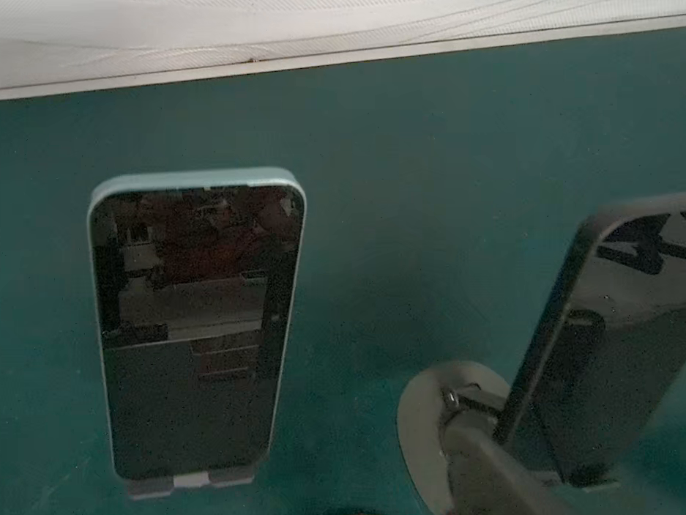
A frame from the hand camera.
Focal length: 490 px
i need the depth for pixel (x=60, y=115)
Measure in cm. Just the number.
29.7

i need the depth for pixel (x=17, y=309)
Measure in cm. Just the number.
26.3

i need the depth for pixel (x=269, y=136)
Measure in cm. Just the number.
34.7

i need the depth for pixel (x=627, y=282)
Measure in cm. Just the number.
20.2

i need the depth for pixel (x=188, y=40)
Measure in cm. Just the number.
32.7

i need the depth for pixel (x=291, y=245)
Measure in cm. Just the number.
17.0

